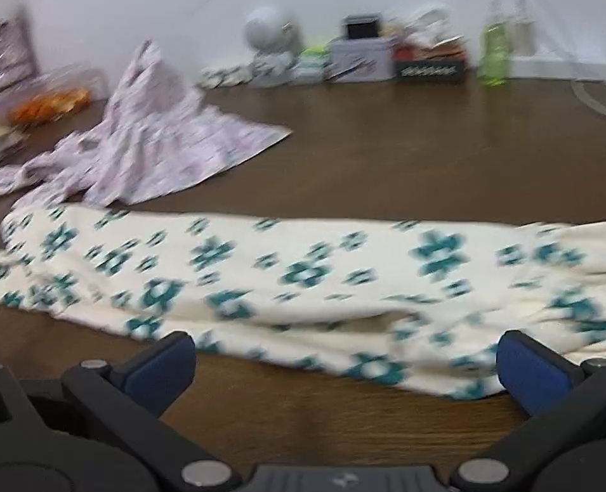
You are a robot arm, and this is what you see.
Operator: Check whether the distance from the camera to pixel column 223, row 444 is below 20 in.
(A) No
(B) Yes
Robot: (B)
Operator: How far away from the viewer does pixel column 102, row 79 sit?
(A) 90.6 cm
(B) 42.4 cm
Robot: (A)
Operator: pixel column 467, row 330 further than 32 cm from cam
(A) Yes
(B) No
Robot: (B)
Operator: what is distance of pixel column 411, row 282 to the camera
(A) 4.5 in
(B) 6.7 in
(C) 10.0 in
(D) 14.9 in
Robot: (C)
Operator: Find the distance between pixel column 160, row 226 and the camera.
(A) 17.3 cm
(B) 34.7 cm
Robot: (B)
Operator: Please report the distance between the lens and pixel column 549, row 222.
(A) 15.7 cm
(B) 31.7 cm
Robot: (B)
